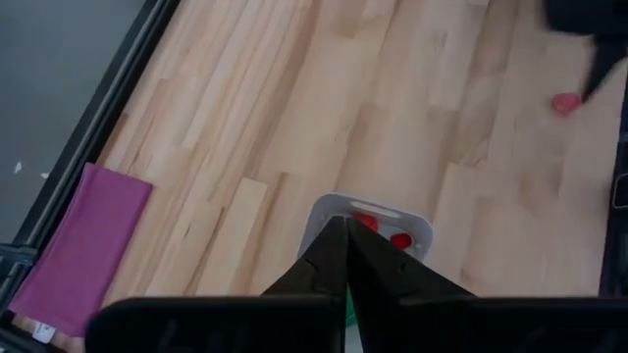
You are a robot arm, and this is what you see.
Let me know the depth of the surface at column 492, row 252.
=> I'd say 401 millimetres.
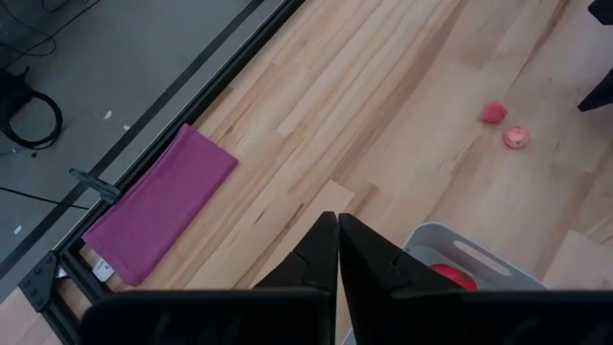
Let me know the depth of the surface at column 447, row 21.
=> I'd say 509 millimetres.
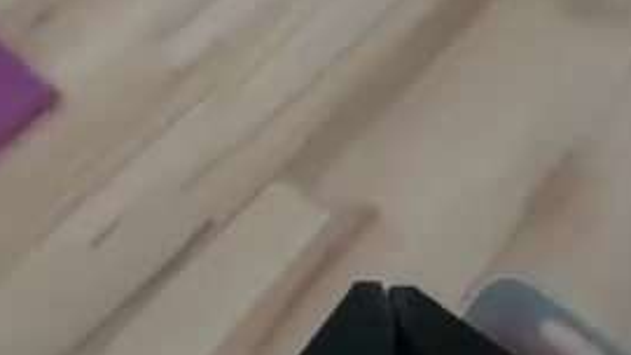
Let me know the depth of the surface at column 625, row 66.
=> I'd say 572 millimetres.
